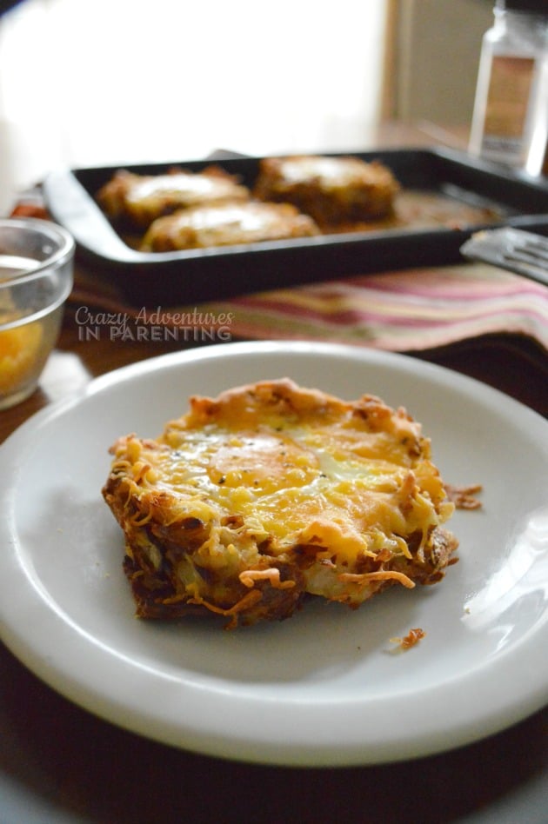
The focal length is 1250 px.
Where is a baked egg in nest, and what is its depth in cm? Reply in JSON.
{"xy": [277, 504], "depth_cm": 40.6}
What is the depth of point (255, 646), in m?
0.39
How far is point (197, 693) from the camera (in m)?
0.35
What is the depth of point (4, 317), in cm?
52.9
